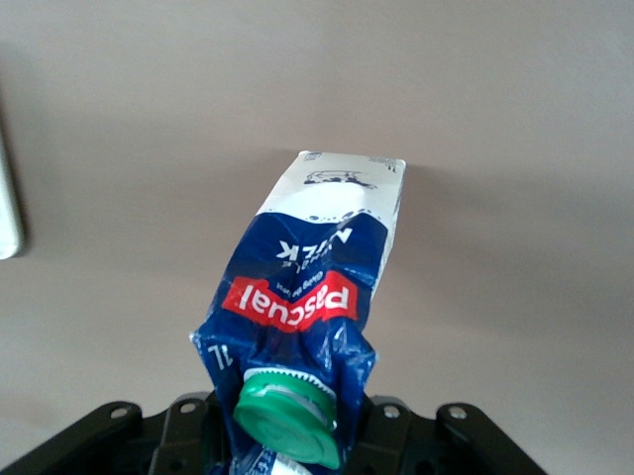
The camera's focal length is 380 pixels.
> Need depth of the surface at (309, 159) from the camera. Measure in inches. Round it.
around 10 inches
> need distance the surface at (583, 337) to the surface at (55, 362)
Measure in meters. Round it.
around 0.61 meters
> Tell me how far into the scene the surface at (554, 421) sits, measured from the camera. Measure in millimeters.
around 405 millimeters
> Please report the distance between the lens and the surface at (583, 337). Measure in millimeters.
around 364 millimeters
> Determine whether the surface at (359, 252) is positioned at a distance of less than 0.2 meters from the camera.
yes
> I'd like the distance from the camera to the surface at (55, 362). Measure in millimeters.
around 492 millimeters
